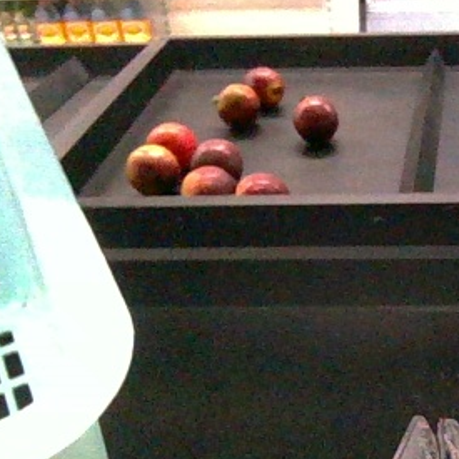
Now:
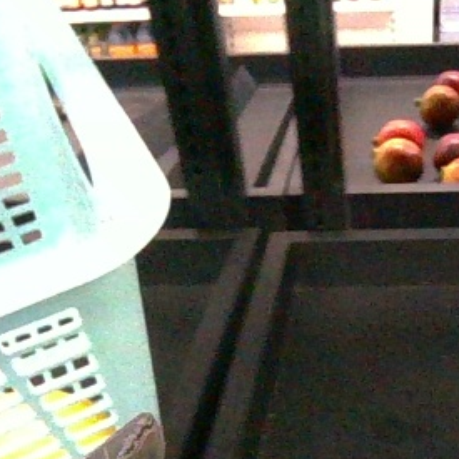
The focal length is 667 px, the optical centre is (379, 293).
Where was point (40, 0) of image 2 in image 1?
out of view
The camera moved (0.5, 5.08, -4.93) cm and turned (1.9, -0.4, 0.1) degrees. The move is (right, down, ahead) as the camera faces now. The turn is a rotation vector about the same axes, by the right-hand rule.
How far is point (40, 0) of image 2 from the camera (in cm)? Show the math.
Match in image 1: out of view, so can't triangulate
Depth ≈ 34.7 cm
